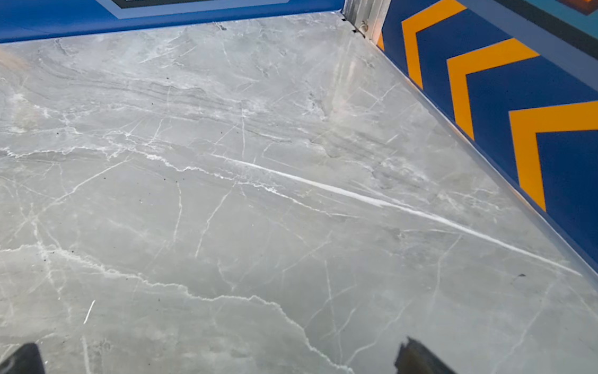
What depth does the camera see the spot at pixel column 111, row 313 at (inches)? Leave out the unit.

7.0

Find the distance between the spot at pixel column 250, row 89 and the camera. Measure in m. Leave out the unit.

0.318

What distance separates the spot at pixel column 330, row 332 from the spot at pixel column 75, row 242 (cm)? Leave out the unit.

15.4

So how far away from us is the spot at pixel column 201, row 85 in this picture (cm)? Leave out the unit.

31.2

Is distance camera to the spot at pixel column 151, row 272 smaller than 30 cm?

Yes.

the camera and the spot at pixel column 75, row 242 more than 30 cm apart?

No.

